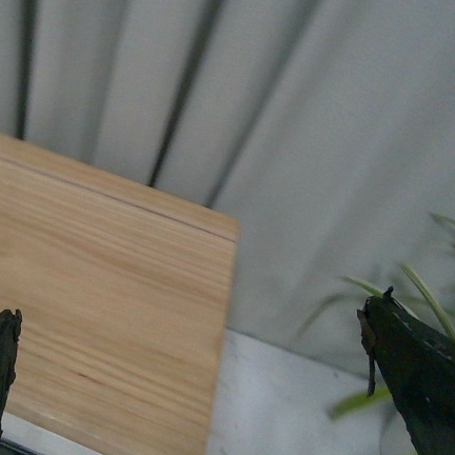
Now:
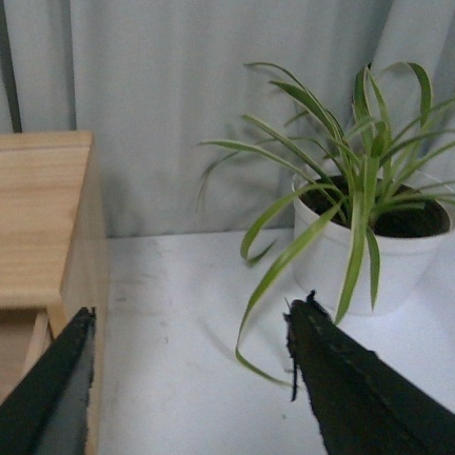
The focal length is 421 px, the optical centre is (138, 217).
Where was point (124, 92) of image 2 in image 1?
[283, 189]
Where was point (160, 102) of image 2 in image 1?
[315, 214]
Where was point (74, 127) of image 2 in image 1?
[210, 200]
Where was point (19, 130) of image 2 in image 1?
[152, 183]
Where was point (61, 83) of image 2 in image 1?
[222, 155]
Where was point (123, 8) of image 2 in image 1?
[328, 110]
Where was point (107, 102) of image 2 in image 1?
[260, 192]
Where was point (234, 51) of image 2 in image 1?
[426, 197]
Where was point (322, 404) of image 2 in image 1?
on the gripper
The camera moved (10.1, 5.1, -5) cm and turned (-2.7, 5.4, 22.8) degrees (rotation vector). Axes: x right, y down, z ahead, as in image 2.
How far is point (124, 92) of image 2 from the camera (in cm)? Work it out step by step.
Same point in image 1: (283, 189)
Lens distortion: small
With the camera's turn undone = (283, 189) rotated by (2.7, -5.4, -22.8) degrees = (216, 125)
Parallax in x = 216 - 124 = 92 px
Pixels from centre = 216 - 138 = 78 px
Depth = (focal length · move right - pixels from centre · move ahead) / parallax = (421 · 10.1 - 78 · (-5)) / 92 = (4252.1 - (-390)) / 92 = 4642.1 / 92 = 50.5 cm
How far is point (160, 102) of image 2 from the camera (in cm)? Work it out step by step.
Same point in image 1: (315, 214)
Lens distortion: small
With the camera's turn undone = (315, 214) rotated by (2.7, -5.4, -22.8) degrees = (253, 136)
Parallax in x = 253 - 160 = 93 px
Pixels from centre = 253 - 138 = 115 px
Depth = (focal length · move right - pixels from centre · move ahead) / parallax = (421 · 10.1 - 115 · (-5)) / 93 = (4252.1 - (-575)) / 93 = 4827.1 / 93 = 51.9 cm
